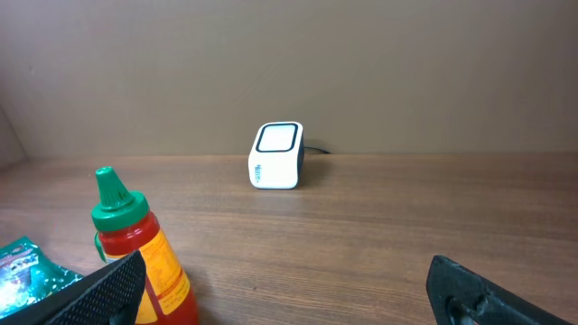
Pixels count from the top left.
If the white cube scanner started tipping sideways toward the bottle at <129, 233>, which side of the white cube scanner, left or right as the camera sees it, would need a brace? Answer: left
To approach the bottle at <129, 233> from the side away from the white cube scanner, do I come in from the left or right, in the camera view? Answer: left
In a camera coordinate system whose z axis points into the scene, would the white cube scanner sit at a lower z than the bottle at <129, 233>? Answer: no
First claim: the bottle at <129, 233> is not nearer the camera than the white cube scanner. Second claim: the white cube scanner is not nearer the camera than the bottle at <129, 233>. Which is accurate, the second claim or the first claim? Answer: the second claim
